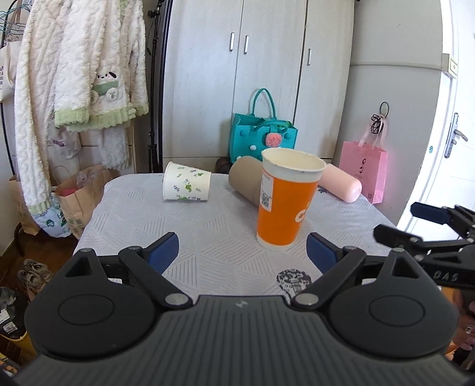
### If a spotlight sweeping sideways lit the white paper cup at pixel (183, 183) first and then the orange cup at pixel (292, 173), which way was it moving, left or right?
Right

### If the wrist rolled 180 degrees so the camera is upside down, would the white paper cup at pixel (183, 183) show up to the left or right of the orange cup at pixel (292, 173)?
Right

### In a re-render with exponential distance fog, which would show stronger contrast, the white paper cup at pixel (183, 183) or the orange cup at pixel (292, 173)?
The orange cup

